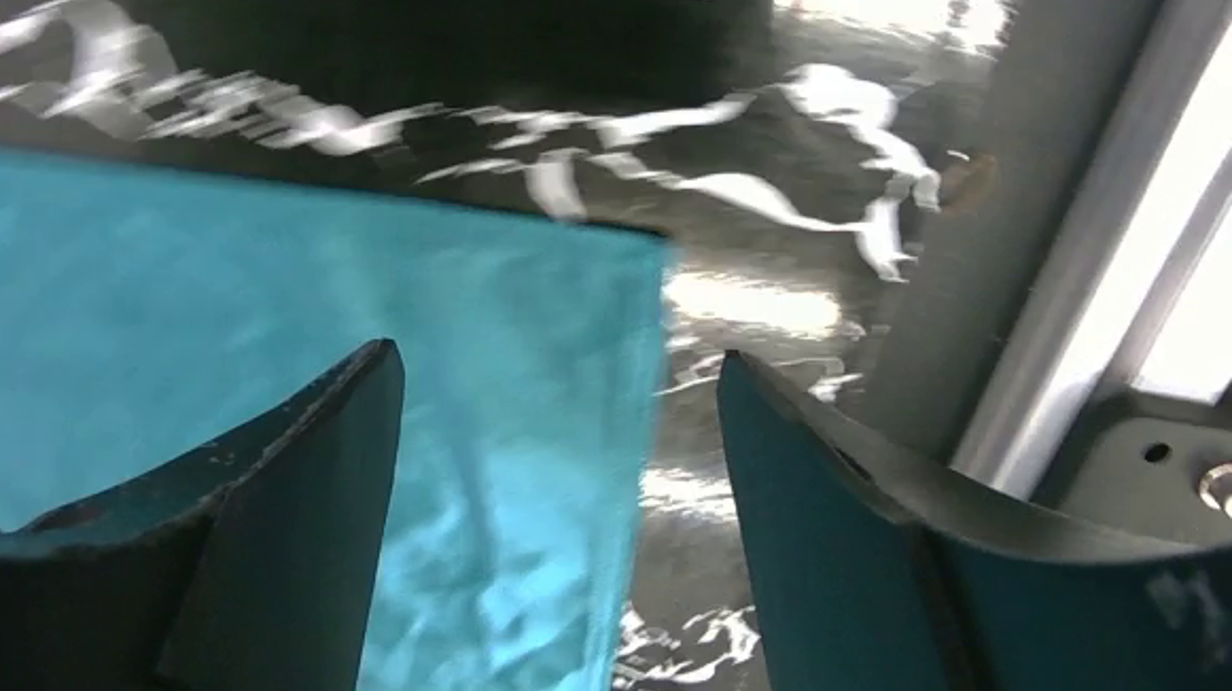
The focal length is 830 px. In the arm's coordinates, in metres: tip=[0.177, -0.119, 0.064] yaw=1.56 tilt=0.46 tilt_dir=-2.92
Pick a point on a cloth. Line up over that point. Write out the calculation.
Cloth: at (155, 304)
Going straight down, the gripper lands at: (580, 258)
Gap right in the picture ≈ -0.109 m
Gap up in the picture ≈ -0.016 m
Picture right, in the arm's axes = (cos(yaw), sin(yaw)) = (cos(1.56), sin(1.56)) = (0.011, 1.000)
Picture up, in the arm's axes = (-sin(yaw), cos(yaw)) = (-1.000, 0.011)
Move = gap right × picture right + gap up × picture up = -0.109 × (0.011, 1.000) + (-0.016) × (-1.000, 0.011) = (0.015, -0.109) m
Target = tip + move = (0.177, -0.119) + (0.015, -0.109) = (0.192, -0.228) m
Length of the move = √(0.015² + (-0.109)²) = 0.110 m
Lined up before the move (within 0.02 m)? 0.110 ≥ 0.02, so no
